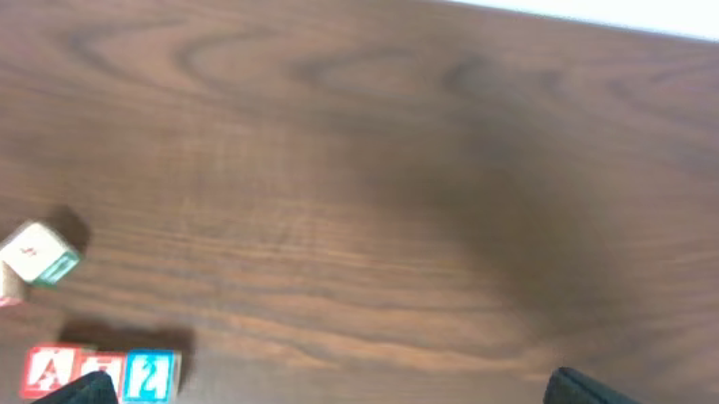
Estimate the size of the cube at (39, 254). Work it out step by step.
Actual size ≈ 4.3 cm
Edges: (15, 230), (62, 277)
Apparent size = √((62 - 15)² + (277 - 230)²) = 66 px
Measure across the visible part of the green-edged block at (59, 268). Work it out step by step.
Actual size ≈ 3.2 cm
Edges: (41, 285), (76, 253)
Apparent size = √((76 - 41)² + (285 - 253)²) = 47 px
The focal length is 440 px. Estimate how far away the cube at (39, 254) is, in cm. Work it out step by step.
Depth = focal length · actual size / apparent size = 440 · 4.3 / 66 = 28.7 cm
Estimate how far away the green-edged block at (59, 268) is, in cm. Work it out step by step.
Depth = focal length · actual size / apparent size = 440 · 3.2 / 47 = 30.0 cm
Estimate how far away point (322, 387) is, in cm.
32.4
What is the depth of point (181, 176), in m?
0.35
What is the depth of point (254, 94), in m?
0.37
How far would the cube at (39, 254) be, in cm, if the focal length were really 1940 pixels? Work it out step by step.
Depth = focal length · actual size / apparent size = 1940 · 4.3 / 66 = 126.4 cm
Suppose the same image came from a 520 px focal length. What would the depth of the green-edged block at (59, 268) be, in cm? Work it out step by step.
Depth = focal length · actual size / apparent size = 520 · 3.2 / 47 = 35.4 cm
